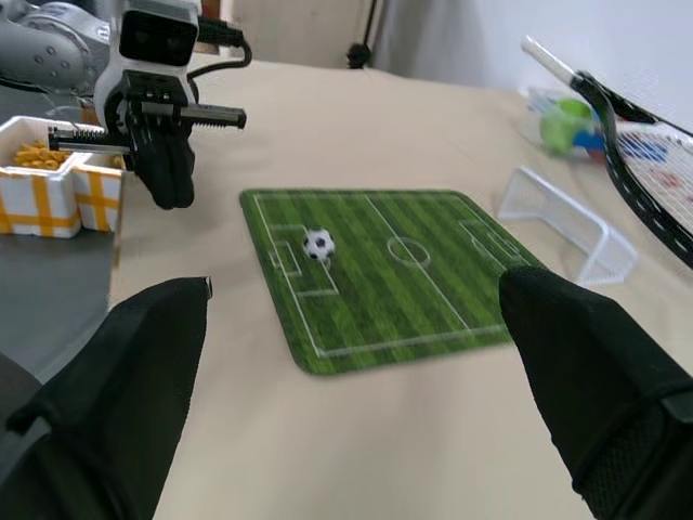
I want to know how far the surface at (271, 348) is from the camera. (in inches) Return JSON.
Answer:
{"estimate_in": 9.0}
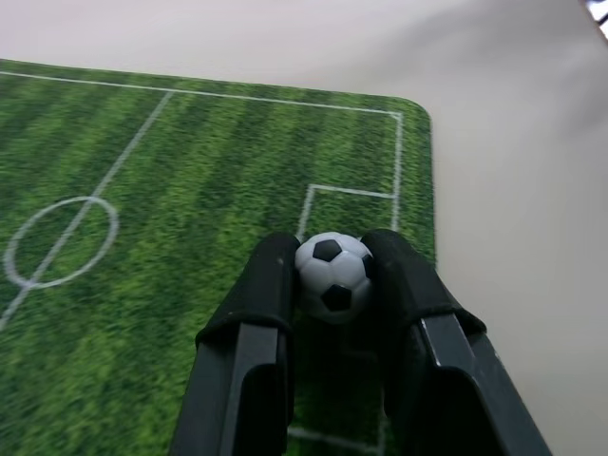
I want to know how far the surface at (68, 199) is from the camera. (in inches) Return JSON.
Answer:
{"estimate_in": 5.3}
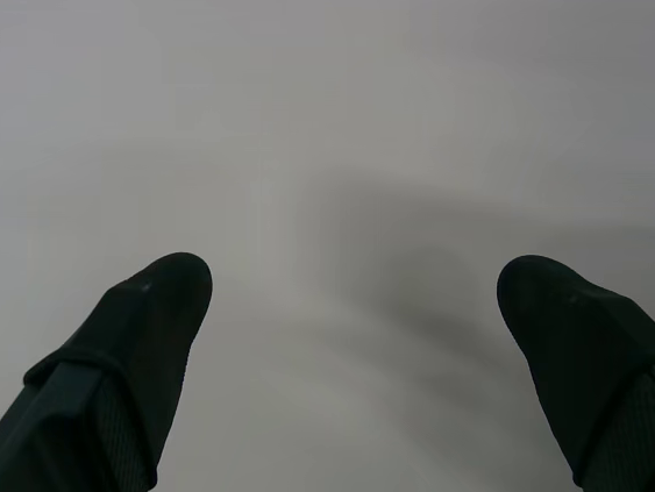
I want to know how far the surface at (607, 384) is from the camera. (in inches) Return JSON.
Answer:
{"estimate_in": 2.7}
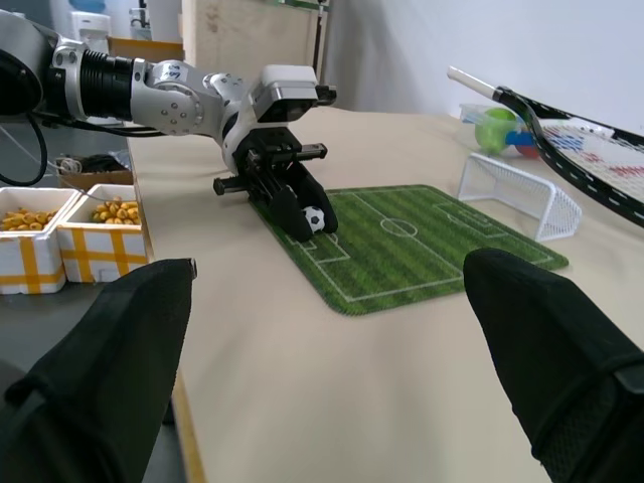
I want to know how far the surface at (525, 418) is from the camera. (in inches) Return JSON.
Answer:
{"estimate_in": 3.0}
